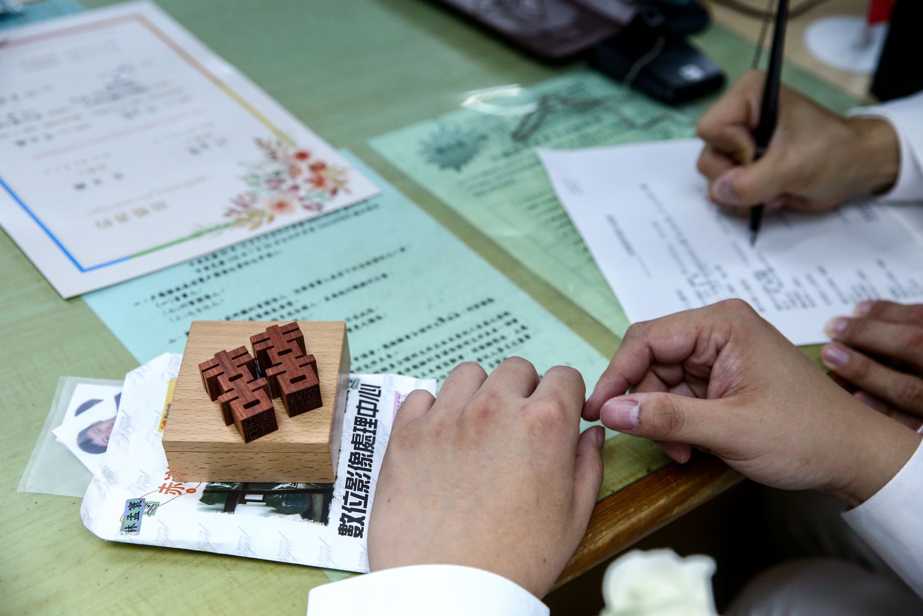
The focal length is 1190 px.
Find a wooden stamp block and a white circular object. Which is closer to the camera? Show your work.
Wooden stamp block: pixel (276, 447), depth ≈ 42.1 cm
White circular object: pixel (846, 43), depth ≈ 74.3 cm
Depths: 42.1 < 74.3
Answer: wooden stamp block
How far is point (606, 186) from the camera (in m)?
0.606
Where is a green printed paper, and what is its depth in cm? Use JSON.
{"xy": [354, 286], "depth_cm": 53.4}
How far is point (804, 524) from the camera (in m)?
0.642
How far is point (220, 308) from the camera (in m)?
0.518
